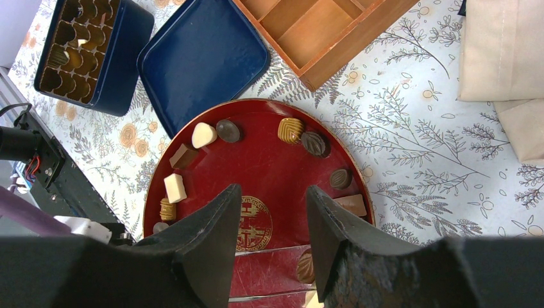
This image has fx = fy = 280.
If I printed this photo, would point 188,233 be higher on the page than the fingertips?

No.

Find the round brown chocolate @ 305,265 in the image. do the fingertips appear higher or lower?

Higher.

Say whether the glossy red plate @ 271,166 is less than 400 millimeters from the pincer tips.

Yes.

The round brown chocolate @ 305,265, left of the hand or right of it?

Right.

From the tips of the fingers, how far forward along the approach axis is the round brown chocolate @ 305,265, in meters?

0.017 meters.

